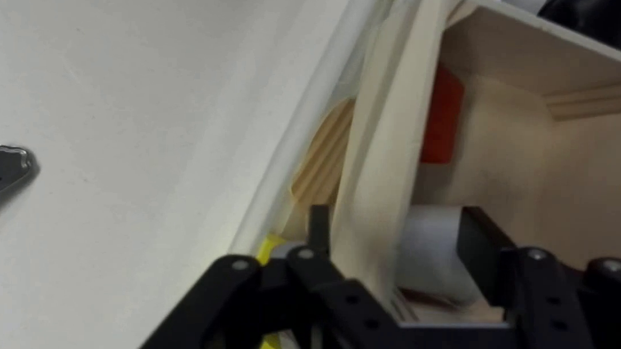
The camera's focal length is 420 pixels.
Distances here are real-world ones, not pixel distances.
Query: I'd like to know the distance between pixel 582,78 and pixel 10,216. Answer in a sentence.
Result: I'd say 306mm.
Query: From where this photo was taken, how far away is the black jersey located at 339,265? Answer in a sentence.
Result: No black jersey in view, so I can't say.
Query: depth check: the wooden box located at 520,147 beyond pixel 501,41?
Result: Yes
